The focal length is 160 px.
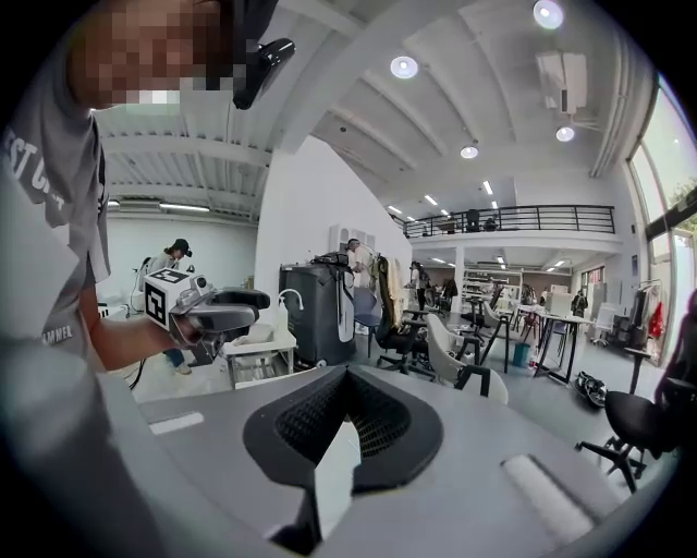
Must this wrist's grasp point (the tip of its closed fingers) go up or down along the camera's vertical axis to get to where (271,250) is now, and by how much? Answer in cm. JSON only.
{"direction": "up", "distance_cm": 38.7}

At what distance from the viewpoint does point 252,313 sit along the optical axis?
195 millimetres

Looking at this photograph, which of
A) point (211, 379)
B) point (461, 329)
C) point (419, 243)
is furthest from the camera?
point (419, 243)

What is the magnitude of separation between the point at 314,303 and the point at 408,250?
4028 millimetres

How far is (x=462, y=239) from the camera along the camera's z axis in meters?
5.065

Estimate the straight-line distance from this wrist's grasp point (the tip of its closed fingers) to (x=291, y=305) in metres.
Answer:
1.646

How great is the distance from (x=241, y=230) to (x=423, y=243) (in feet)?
21.071

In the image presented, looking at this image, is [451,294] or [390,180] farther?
[390,180]

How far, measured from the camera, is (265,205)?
5.109ft

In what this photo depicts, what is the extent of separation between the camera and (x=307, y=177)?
258.3cm

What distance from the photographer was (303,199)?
8.325ft

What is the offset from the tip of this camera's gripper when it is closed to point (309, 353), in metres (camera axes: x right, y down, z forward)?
(-0.378, 0.640, 1.379)

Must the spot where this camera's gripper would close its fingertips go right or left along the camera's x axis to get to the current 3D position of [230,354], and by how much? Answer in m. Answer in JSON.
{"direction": "left", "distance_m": 0.723}

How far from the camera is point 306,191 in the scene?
258.2 centimetres

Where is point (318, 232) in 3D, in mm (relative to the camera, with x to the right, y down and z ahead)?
(-559, -860, 2837)

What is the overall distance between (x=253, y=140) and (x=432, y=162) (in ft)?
22.217

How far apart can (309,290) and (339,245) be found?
1626mm

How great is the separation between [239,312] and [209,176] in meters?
3.673

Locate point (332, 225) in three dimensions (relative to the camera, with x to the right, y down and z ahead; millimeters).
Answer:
(-329, -1063, 3028)

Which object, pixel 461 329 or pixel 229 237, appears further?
pixel 229 237

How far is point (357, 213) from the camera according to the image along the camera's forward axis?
340.3 centimetres

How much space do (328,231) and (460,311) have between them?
5.105 meters

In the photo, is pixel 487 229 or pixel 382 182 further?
pixel 382 182

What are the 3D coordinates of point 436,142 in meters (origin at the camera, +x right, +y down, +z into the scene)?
(3.014, -4.871, 4.386)

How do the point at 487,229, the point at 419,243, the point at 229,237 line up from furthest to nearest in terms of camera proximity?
the point at 419,243 > the point at 487,229 > the point at 229,237

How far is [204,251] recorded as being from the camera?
354.6 centimetres

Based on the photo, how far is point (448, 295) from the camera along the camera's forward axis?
4771mm
